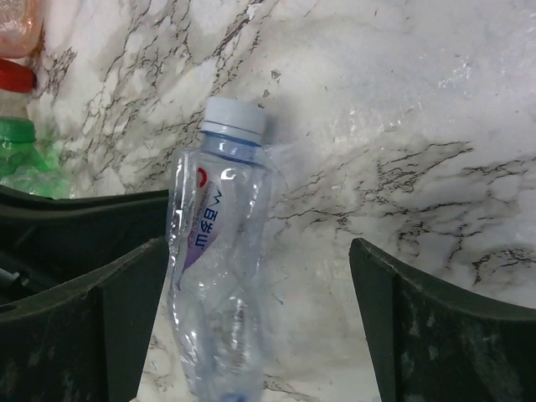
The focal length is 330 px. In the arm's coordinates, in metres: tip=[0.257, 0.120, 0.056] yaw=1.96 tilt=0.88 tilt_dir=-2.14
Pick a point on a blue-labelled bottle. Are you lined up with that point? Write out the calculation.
Blue-labelled bottle: at (222, 179)
Where the gripper would land, going straight down: (306, 225)
Offset right in the picture ≈ -0.023 m
Offset up in the picture ≈ 0.029 m
Picture right, in the arm's axes = (cos(yaw), sin(yaw)) = (cos(1.96), sin(1.96)) = (-0.379, 0.925)
Picture up, in the arm's axes = (-sin(yaw), cos(yaw)) = (-0.925, -0.379)
Move = offset right × picture right + offset up × picture up = -0.023 × (-0.379, 0.925) + 0.029 × (-0.925, -0.379) = (-0.018, -0.032) m
New position = tip + move = (0.257, 0.120) + (-0.018, -0.032) = (0.239, 0.088) m
Length of the move = √((-0.018)² + (-0.032)²) = 0.037 m
Lined up (within 0.02 m)? 0.037 ≥ 0.02, so no
